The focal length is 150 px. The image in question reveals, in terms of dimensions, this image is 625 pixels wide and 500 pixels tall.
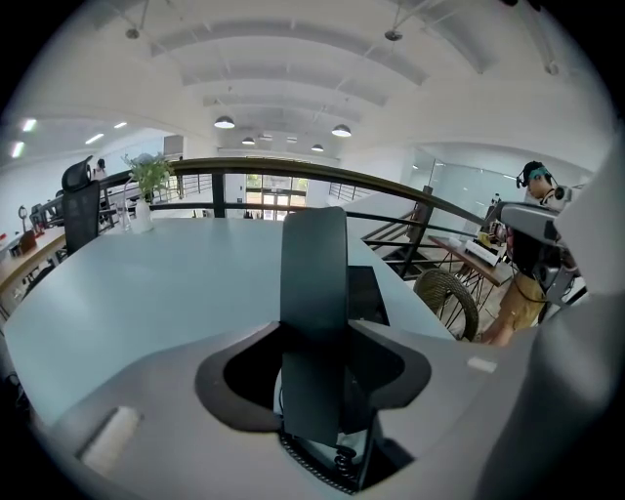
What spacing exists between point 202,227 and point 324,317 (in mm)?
616

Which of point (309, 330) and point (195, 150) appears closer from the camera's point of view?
point (309, 330)

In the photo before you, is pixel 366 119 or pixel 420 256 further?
pixel 366 119

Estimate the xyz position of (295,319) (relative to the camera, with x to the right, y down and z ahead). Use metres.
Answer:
(-0.012, 0.052, 0.099)

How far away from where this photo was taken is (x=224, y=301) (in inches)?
9.24

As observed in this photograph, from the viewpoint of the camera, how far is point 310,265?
0.096m

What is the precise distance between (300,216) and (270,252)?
33.3cm

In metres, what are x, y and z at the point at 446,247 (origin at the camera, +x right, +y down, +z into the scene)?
(0.904, 0.001, 0.782)

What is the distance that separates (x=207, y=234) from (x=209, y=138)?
6986 mm

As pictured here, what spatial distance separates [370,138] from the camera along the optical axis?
4.072m

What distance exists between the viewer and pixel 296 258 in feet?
0.320

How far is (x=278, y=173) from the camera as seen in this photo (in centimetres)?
65.4

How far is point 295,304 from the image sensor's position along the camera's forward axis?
3.84 inches

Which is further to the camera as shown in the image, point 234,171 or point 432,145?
point 432,145

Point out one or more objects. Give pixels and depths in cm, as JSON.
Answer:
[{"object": "handset", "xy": [314, 272], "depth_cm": 9.5}]

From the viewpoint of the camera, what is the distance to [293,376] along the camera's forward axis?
0.332 feet

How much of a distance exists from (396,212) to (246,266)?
2841mm

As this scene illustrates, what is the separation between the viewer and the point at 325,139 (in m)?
5.263
